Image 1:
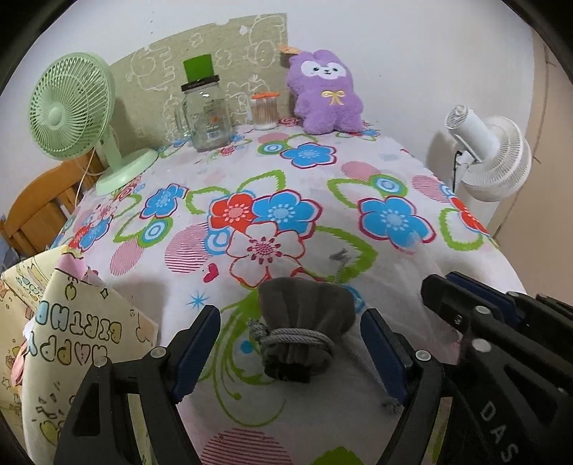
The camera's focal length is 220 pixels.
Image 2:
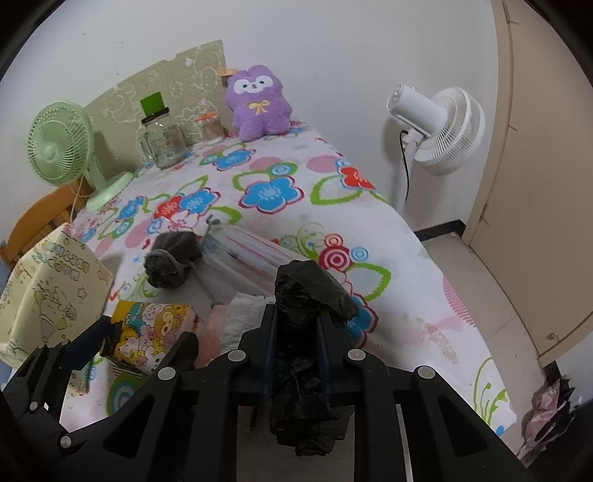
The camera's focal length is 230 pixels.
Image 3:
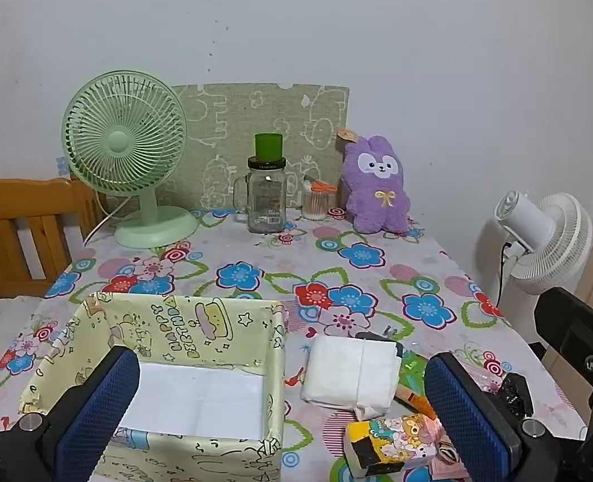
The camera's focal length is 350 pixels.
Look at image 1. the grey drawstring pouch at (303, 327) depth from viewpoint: 10.4cm
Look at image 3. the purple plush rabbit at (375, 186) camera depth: 68.1cm
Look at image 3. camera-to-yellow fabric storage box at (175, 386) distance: 31.4cm
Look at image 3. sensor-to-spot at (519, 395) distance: 26.8cm
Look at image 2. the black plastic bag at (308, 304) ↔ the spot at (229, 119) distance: 60.7cm
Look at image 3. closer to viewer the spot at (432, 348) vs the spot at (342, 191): The spot at (432, 348)
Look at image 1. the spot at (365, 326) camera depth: 10.5cm
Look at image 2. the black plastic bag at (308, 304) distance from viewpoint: 11.2cm
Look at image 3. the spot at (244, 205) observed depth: 79.4cm
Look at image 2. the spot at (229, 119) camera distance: 53.2cm
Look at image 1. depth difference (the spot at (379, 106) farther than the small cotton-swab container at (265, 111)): 7.9cm
